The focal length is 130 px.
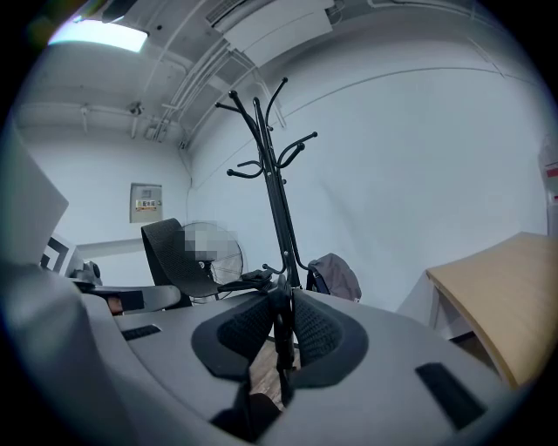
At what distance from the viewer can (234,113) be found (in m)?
1.400

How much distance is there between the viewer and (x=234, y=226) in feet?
4.635

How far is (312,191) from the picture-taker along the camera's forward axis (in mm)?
939

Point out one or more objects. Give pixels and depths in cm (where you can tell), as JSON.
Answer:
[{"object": "grey garment", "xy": [337, 277], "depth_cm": 37.3}, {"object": "strap", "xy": [282, 341]}]

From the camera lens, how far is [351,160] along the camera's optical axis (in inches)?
31.00

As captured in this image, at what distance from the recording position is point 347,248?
0.825 meters

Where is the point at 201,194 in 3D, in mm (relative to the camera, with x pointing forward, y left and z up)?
(1802, 1195, 448)

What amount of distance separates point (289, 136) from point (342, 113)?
0.472 meters

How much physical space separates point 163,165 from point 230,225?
1.785 meters

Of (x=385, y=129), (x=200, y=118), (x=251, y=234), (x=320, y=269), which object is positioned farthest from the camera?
(x=200, y=118)

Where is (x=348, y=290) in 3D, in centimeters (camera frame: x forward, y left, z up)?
(35.6, -20.7, -20.4)

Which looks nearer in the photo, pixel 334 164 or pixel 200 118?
pixel 334 164

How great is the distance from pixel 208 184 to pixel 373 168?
6.254 ft

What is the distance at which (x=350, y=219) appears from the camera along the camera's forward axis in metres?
0.810

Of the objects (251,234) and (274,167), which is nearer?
(274,167)

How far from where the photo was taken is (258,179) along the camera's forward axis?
47.87 inches

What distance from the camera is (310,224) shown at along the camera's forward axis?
95.5 centimetres

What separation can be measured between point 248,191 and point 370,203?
3.515ft
